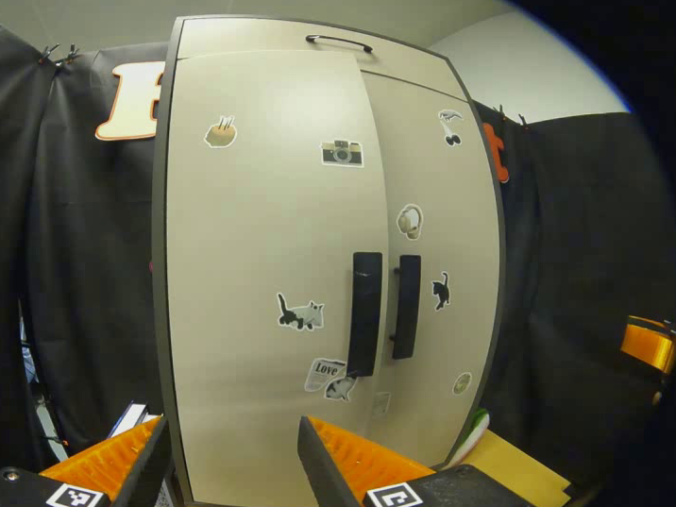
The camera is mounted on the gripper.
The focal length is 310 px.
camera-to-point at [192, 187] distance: 0.302 meters.
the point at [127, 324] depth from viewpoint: 0.556 meters.
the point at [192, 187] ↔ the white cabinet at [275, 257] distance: 0.130 meters.
